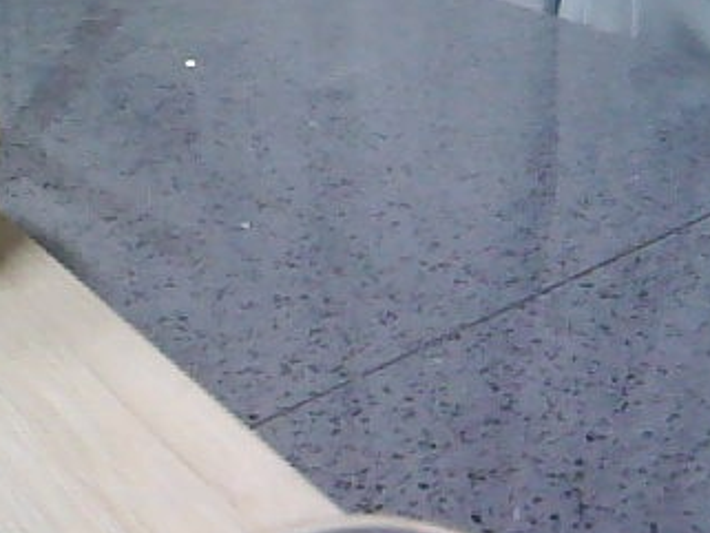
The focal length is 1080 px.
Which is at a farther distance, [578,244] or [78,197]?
[78,197]

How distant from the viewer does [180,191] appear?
1.281ft

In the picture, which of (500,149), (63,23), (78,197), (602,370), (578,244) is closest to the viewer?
(602,370)

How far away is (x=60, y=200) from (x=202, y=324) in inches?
3.97

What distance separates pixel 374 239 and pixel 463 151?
84mm

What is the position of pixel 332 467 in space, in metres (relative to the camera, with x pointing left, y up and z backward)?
(0.005, -0.047, -0.253)

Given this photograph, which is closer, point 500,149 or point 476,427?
point 476,427

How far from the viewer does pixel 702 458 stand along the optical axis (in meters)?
0.255

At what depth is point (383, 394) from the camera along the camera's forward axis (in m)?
0.279

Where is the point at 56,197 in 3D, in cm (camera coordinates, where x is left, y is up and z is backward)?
(10.4, 2.4, -38.3)

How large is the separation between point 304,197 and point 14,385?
15.6 cm

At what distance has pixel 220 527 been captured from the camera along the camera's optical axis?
0.208 meters

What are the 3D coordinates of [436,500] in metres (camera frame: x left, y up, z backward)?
(-0.019, -0.053, -0.243)

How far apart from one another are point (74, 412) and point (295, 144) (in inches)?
8.12

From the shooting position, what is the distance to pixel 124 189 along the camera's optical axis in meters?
0.392

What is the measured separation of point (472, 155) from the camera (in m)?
0.420

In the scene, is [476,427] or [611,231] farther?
[611,231]

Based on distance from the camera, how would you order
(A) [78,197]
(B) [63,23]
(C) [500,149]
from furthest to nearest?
(B) [63,23] → (C) [500,149] → (A) [78,197]

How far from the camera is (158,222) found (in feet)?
1.210

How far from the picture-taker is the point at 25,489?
21.9cm

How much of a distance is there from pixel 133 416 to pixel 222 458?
0.026m

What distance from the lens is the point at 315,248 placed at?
351 mm

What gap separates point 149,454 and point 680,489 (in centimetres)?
12.0
